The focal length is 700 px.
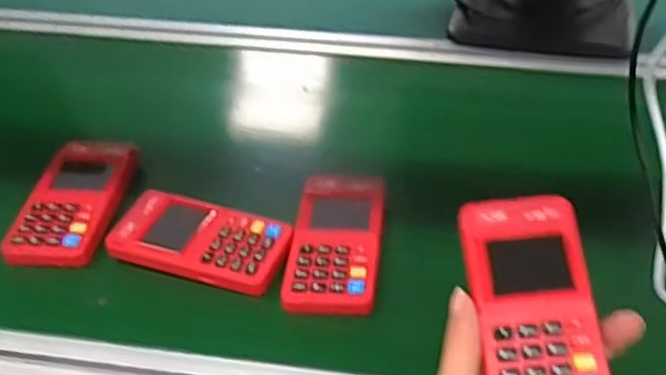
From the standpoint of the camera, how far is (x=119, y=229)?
0.580 metres

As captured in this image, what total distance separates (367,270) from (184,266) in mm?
144

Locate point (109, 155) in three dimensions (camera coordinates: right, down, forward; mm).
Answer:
(-201, -28, 669)

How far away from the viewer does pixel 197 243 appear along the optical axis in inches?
22.21

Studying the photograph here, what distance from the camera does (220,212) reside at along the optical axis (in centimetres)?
59.3

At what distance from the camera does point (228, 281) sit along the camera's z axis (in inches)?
21.21

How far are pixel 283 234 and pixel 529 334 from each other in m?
0.242

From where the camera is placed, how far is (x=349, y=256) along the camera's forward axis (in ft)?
1.775

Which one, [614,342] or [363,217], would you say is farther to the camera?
[363,217]

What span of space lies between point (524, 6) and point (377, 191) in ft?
1.220

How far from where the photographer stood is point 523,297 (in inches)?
15.71

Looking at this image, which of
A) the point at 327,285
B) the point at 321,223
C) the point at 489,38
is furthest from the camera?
the point at 489,38

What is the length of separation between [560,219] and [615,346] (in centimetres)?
8.3

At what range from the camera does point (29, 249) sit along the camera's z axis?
1.925 ft

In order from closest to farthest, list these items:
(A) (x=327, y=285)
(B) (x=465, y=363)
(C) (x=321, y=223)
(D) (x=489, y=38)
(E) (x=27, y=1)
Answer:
(B) (x=465, y=363)
(A) (x=327, y=285)
(C) (x=321, y=223)
(D) (x=489, y=38)
(E) (x=27, y=1)

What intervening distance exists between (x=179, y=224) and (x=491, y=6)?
47.3cm

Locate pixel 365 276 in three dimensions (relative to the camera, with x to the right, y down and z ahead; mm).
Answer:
(25, 67, 524)

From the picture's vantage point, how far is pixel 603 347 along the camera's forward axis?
15.14 inches

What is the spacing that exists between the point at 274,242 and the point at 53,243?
0.177 meters

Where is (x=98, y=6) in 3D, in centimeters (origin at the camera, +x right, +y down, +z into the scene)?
(-33.3, -25.9, 107.7)

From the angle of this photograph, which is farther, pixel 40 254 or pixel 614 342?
pixel 40 254

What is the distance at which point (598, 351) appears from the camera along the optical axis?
37.7cm

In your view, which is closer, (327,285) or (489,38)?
(327,285)
